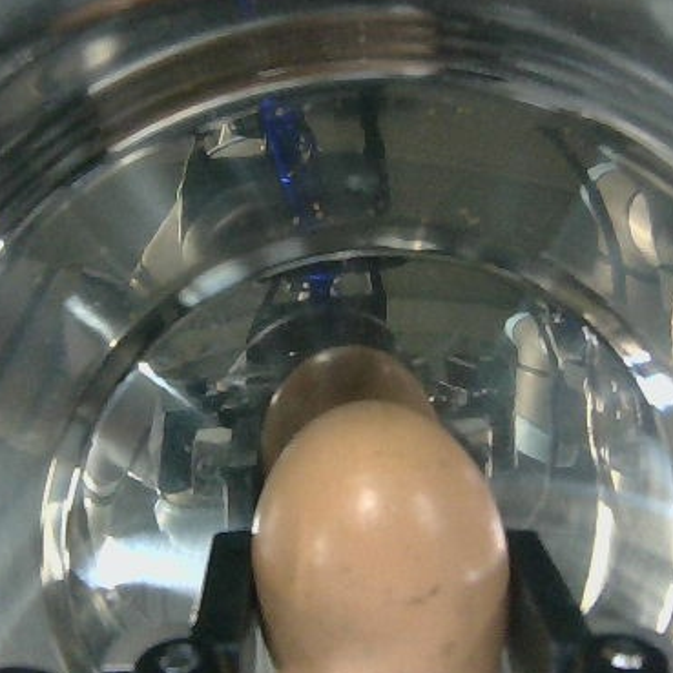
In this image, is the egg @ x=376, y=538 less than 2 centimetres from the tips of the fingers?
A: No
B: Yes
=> A
